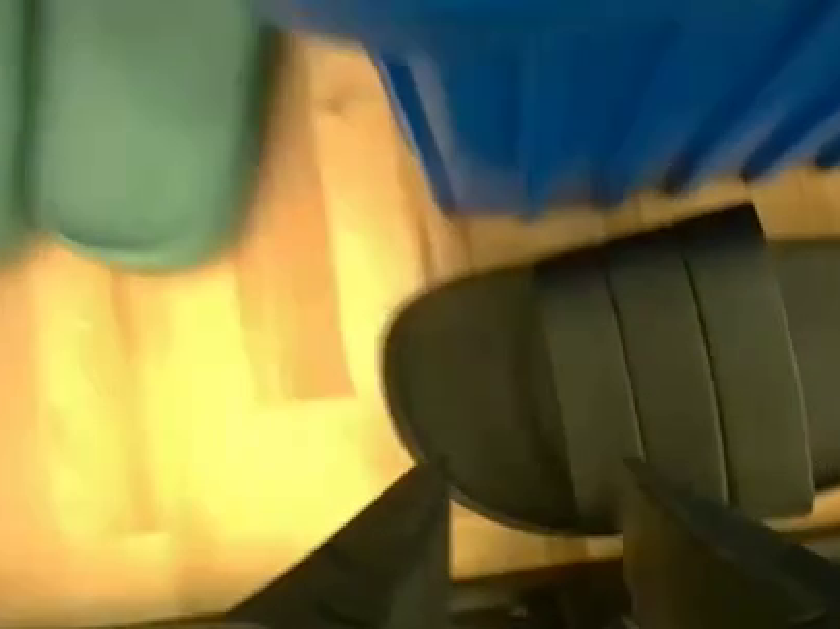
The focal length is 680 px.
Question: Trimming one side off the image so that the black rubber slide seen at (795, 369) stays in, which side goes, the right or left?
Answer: Left.

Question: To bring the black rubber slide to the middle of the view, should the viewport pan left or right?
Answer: Right.

